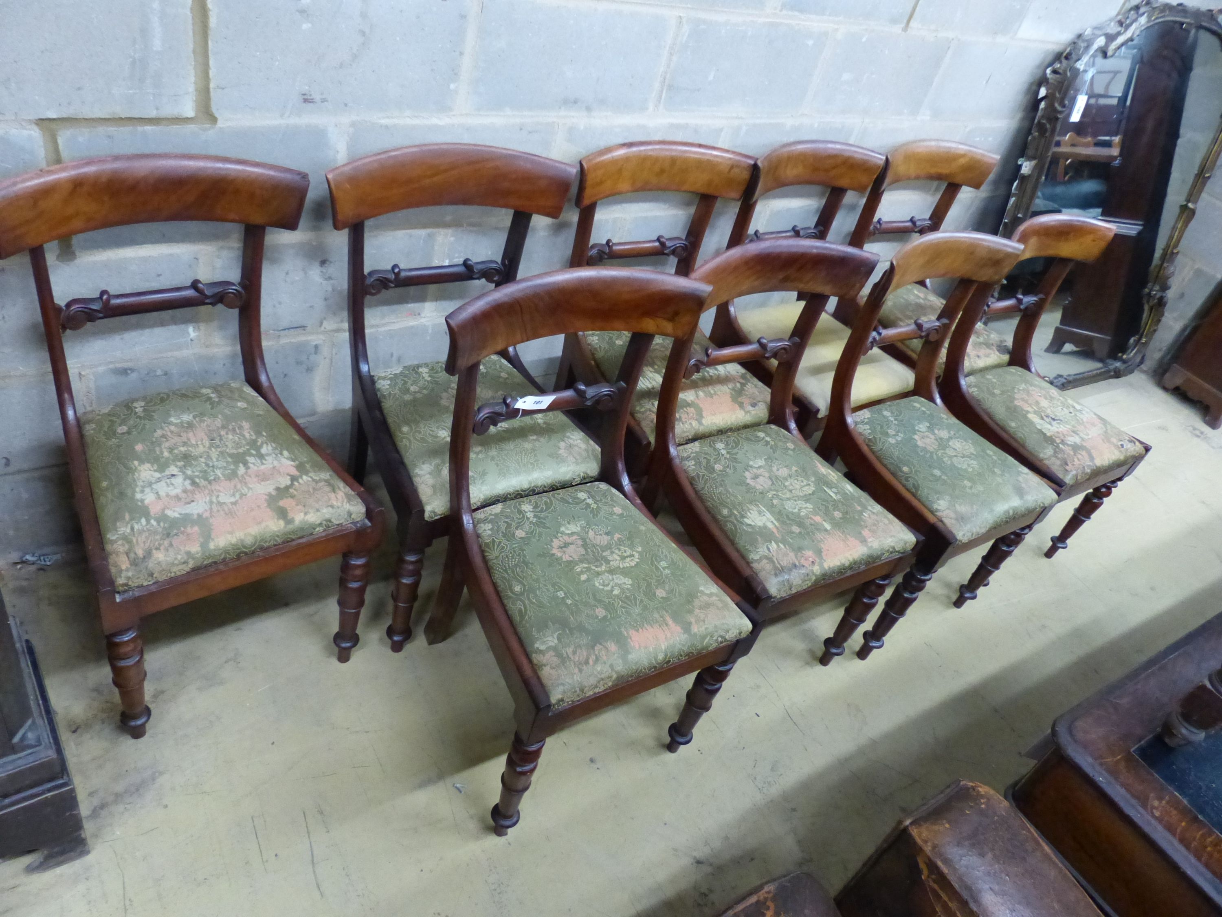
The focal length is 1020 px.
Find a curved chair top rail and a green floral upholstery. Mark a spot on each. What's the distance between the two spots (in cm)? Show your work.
Curved chair top rail: pixel (573, 309), depth: about 176.8 cm
Green floral upholstery: pixel (203, 481), depth: about 179.3 cm
Difference across the image: about 71.9 cm
Depth difference = 179.3 - 176.8 = 2.5 cm
Total distance = sqrt(difference across the image^2 + depth difference^2) = sqrt(71.9^2 + 2.5^2) = 71.9 cm
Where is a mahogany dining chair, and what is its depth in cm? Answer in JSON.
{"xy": [583, 537], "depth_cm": 191.7}
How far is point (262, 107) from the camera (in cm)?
185.6
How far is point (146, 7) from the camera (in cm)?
166.8
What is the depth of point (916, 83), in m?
2.711
